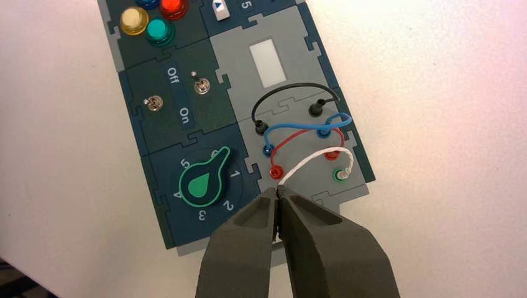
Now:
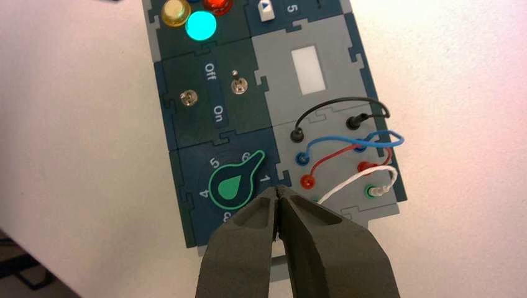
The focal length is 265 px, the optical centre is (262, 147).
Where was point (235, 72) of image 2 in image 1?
[194, 73]
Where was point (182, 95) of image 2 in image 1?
[147, 101]
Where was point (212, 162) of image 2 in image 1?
[183, 163]
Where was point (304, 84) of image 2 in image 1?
[265, 77]
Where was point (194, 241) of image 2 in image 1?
[173, 241]
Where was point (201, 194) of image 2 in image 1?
[175, 195]
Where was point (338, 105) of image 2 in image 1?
[297, 94]
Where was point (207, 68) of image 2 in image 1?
[170, 72]
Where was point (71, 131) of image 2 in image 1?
[52, 149]
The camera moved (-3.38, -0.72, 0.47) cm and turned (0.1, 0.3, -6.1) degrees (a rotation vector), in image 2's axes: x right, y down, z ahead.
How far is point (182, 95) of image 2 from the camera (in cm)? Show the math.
Match in image 1: (147, 101)
Lens distortion: small
Corrected for the turn = (147, 101) rotated by (-0.1, -0.3, 6.1) degrees = (151, 89)
Parallax in x = 151 - 182 = -31 px
Pixels from centre = 151 - 262 = -111 px
Depth = (focal length · move right - pixels from centre · move ahead) / parallax = (265 · (-3.38) - (-111) · 0.47) / (-31) = (-895.7 - (-52.17)) / (-31) = -843.53 / (-31) = 27.2 cm
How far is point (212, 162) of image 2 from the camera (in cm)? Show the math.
Match in image 1: (183, 163)
Lens distortion: small
Corrected for the turn = (183, 163) rotated by (-0.1, -0.3, 6.1) degrees = (180, 155)
Parallax in x = 180 - 212 = -32 px
Pixels from centre = 180 - 262 = -82 px
Depth = (focal length · move right - pixels from centre · move ahead) / parallax = (265 · (-3.38) - (-82) · 0.47) / (-32) = (-895.7 - (-38.54)) / (-32) = -857.16 / (-32) = 26.8 cm
